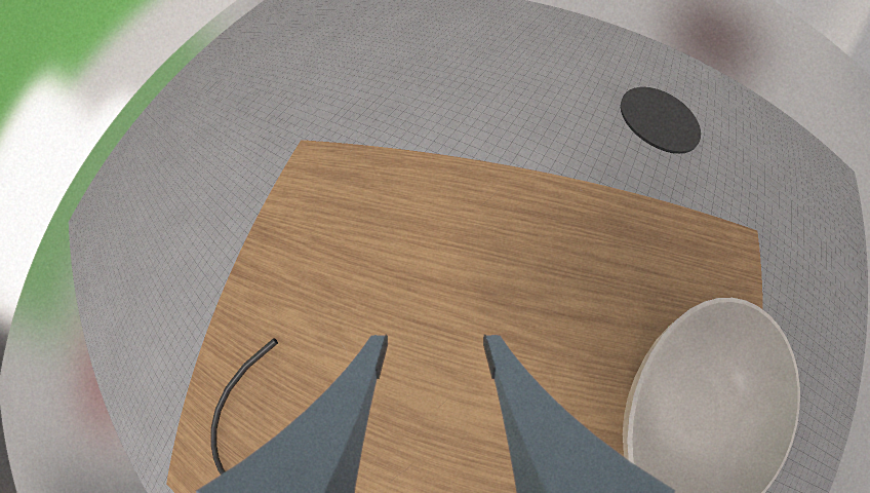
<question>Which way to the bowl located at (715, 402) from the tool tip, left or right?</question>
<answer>right</answer>
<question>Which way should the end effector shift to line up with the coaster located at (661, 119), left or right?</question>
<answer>right</answer>
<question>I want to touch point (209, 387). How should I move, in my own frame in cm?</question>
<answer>left: 21.5; down: 11.1; forward: 7.4</answer>
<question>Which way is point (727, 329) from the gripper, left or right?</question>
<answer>right</answer>
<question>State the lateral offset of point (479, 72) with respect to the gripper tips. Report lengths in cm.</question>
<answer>right: 5.1</answer>
